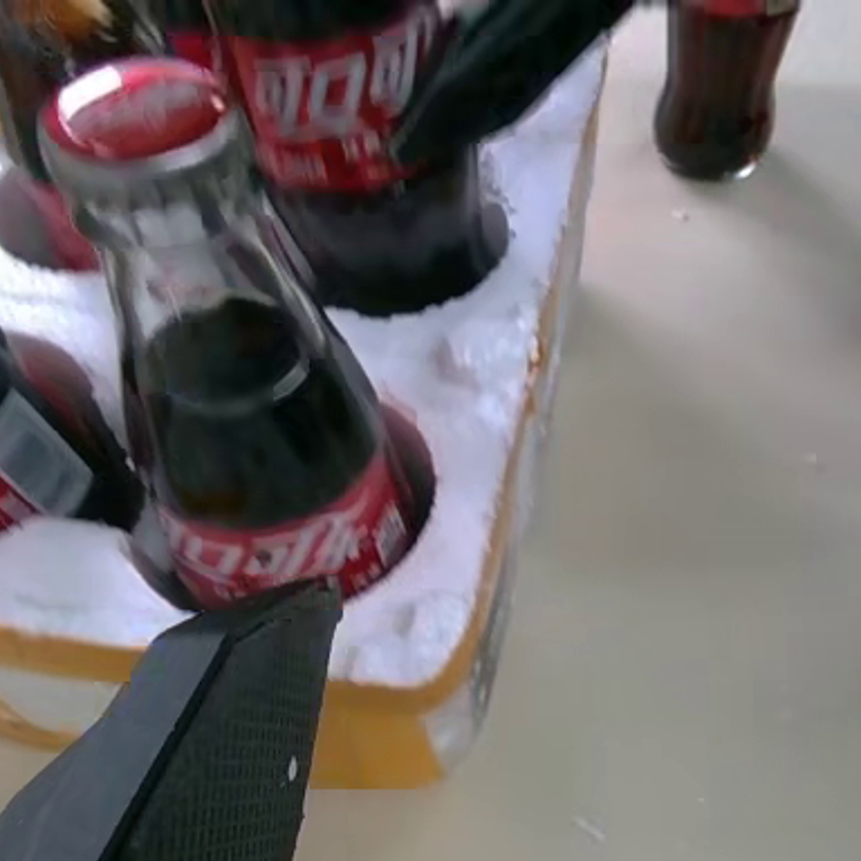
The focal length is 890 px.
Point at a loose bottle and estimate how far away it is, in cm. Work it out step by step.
Pixel: (716, 88)
Opposite edges: (664, 79), (775, 94)
Size in pixels = √((775 - 664)² + (94 - 79)²) = 112 px
Real size ≈ 4.8 cm
Distance from the camera = focal length · real size / size in pixels = 890 · 4.8 / 112 = 38.1 cm
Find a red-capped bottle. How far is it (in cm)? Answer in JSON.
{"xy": [236, 429], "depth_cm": 14.7}
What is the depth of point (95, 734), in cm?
6.7
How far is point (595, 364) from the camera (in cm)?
33.3
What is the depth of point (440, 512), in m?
0.187
